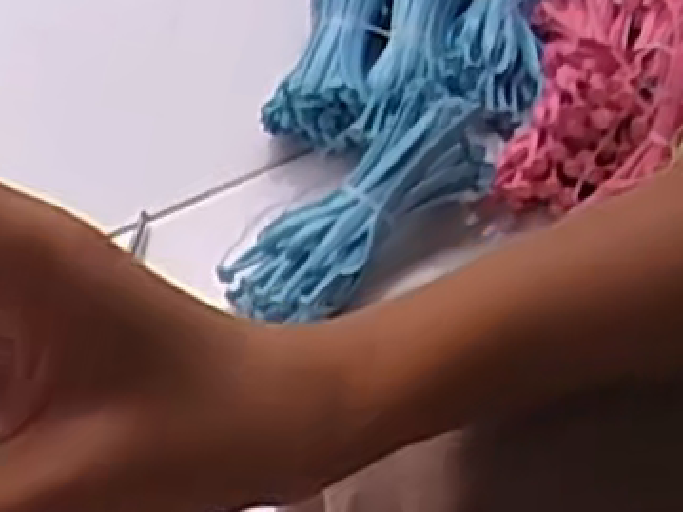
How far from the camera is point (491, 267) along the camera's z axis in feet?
1.043

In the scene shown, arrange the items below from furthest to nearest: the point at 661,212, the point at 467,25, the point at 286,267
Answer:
the point at 467,25 > the point at 286,267 > the point at 661,212

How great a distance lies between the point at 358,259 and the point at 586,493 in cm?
48.2

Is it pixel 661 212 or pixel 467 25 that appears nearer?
pixel 661 212

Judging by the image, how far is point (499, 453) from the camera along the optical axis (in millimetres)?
343

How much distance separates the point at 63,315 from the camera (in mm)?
223

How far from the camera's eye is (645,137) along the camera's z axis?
2.739 feet

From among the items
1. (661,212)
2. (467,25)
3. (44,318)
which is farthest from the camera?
(467,25)

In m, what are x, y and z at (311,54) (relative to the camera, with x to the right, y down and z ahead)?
(-0.022, -0.147, 0.926)

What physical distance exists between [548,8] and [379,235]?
9.33 inches

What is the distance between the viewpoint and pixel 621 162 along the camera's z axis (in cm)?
84.3

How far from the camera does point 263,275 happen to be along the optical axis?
0.832m

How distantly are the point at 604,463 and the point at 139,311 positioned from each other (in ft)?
0.542

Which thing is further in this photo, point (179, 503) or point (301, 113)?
point (301, 113)

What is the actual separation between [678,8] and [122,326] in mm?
740

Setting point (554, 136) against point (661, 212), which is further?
point (554, 136)

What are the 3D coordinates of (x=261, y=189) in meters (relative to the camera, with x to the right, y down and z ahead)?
(-0.058, -0.048, 0.924)

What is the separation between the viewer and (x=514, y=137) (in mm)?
904

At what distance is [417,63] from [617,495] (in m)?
0.594

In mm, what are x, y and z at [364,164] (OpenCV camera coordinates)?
(16, -63, 871)

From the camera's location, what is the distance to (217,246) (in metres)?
0.908

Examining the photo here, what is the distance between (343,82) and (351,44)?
0.136ft

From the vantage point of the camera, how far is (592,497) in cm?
35.1
